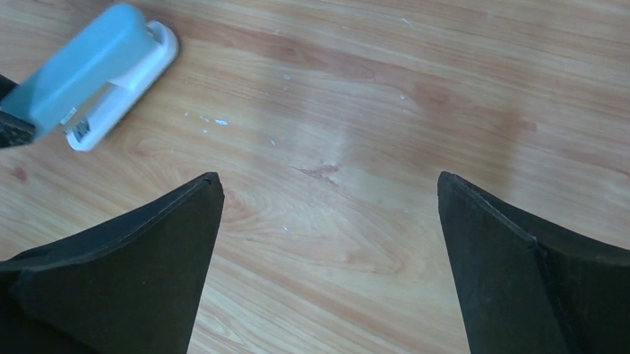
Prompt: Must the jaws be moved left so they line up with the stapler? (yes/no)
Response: yes

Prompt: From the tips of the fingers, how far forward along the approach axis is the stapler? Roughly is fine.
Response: approximately 0.08 m

